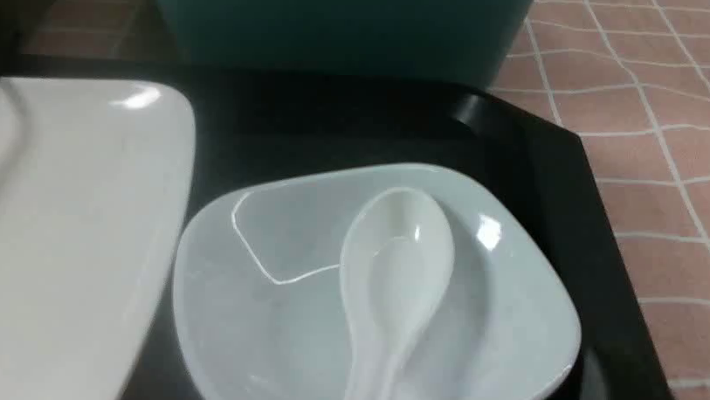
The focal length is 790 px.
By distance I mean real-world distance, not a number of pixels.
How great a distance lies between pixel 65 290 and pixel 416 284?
13.1cm

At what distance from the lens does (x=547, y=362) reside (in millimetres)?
253

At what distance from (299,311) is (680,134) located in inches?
9.64

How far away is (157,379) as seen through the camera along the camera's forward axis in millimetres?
279

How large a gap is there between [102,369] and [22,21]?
243 millimetres

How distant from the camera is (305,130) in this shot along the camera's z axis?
1.318 feet

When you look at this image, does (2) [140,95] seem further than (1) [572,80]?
No

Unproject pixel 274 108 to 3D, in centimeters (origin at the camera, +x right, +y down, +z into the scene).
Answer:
(-4.1, -4.7, 40.9)

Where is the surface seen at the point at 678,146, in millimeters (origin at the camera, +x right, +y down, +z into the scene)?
(173, -29, 415)

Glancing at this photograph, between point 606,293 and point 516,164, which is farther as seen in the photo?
point 516,164

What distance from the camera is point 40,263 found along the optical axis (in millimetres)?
313

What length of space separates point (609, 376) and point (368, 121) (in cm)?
31.7

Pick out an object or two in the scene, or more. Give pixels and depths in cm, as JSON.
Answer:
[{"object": "dish", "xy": [282, 337], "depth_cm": 29.4}]

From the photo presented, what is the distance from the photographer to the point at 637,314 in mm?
277

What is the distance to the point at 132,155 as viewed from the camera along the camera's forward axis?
356 millimetres

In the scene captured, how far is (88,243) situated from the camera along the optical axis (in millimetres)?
321

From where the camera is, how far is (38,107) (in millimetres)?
375
